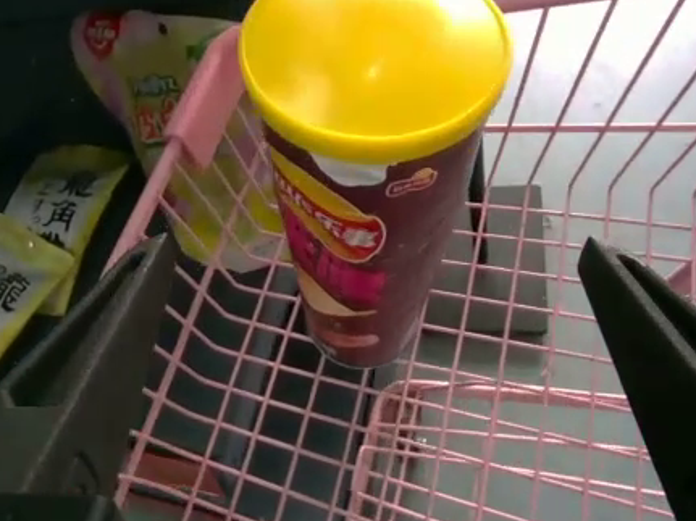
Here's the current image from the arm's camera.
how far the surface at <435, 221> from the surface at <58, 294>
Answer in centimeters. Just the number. 44.7
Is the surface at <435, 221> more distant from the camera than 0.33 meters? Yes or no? No.
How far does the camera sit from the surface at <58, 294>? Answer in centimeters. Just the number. 50.0
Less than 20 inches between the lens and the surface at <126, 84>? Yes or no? Yes.
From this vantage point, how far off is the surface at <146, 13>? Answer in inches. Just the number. 14.7
